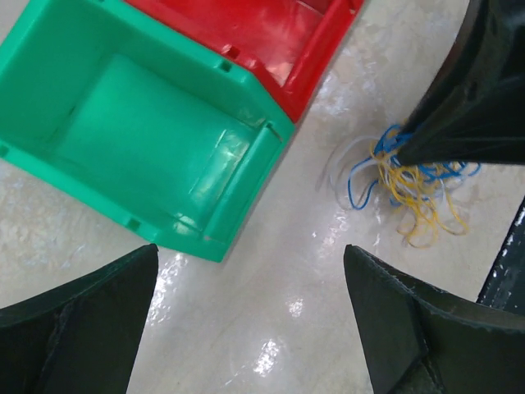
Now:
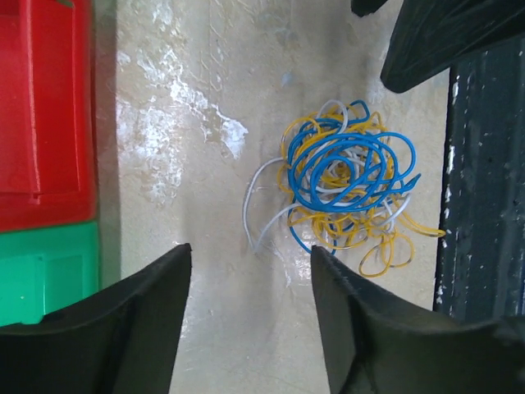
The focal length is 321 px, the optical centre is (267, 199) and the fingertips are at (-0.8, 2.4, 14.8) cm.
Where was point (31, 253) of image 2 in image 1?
[272, 118]
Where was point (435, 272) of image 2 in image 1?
[480, 292]
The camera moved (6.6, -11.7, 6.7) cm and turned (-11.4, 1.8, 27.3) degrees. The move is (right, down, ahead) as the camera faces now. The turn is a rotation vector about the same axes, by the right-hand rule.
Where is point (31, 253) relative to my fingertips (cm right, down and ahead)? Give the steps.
In image 1: (272, 118)
Lens distortion: small
Corrected for the turn = (272, 118) rotated by (11.4, -1.8, -27.3) degrees = (206, 58)
Disparity in y = 58 - 253 = -195 px
Pixels from centre = 58 - 199 = -141 px
Depth = (focal length * move down - pixels from centre * move ahead) / disparity = (321 * (-11.7) - (-141) * 6.7) / (-195) = (-3755.7 - (-944.7)) / (-195) = -2811 / (-195) = 14.4 cm
Right of the camera ≈ -10.7 cm
Down from the camera ≈ 2.5 cm
Offset = (right, down, depth) - fingertips = (-10.7, 2.5, 14.4) - (-0.8, 2.4, 14.8) = (-9.9, 0.1, -0.4) cm
Between the fingers? no
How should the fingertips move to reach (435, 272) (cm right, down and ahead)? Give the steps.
In image 1: (480, 292)
Lens distortion: small
Corrected for the turn = (480, 292) rotated by (11.4, -1.8, -27.3) degrees = (468, 125)
Disparity in y = 125 - 272 = -147 px
Pixels from centre = 125 - 199 = -74 px
Depth = (focal length * move down - pixels from centre * move ahead) / disparity = (321 * (-11.7) - (-74) * 6.7) / (-147) = (-3755.7 - (-495.8)) / (-147) = -3259.9 / (-147) = 22.2 cm
Right of the camera ≈ 11.8 cm
Down from the camera ≈ 5.1 cm
Offset = (right, down, depth) - fingertips = (11.8, 5.1, 22.2) - (-0.8, 2.4, 14.8) = (12.6, 2.7, 7.4) cm
Between the fingers? no
